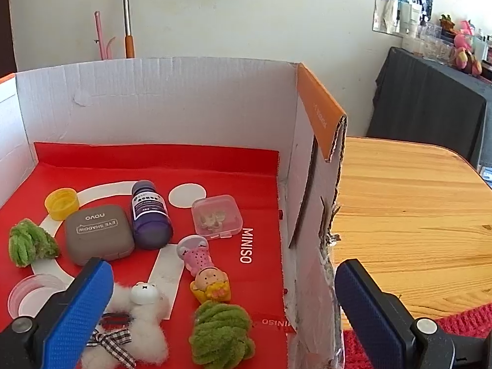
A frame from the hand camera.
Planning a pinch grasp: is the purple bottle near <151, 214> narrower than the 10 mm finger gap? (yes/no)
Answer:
no
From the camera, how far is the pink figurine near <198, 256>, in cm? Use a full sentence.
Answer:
The pink figurine near <198, 256> appears at a camera distance of 16.6 cm.
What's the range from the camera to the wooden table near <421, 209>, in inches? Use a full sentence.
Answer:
The distance between the lens and the wooden table near <421, 209> is 9.1 in.
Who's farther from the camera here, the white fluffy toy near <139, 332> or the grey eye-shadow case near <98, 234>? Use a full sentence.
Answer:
Comparing the white fluffy toy near <139, 332> with the grey eye-shadow case near <98, 234>, the object at greater depth is the grey eye-shadow case.
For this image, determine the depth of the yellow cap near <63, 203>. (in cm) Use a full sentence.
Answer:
Seen from the camera, the yellow cap near <63, 203> lies at a depth of 21.8 cm.
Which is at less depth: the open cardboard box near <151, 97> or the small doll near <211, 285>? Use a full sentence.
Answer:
Of the open cardboard box near <151, 97> and the small doll near <211, 285>, the shallower in depth is the small doll.
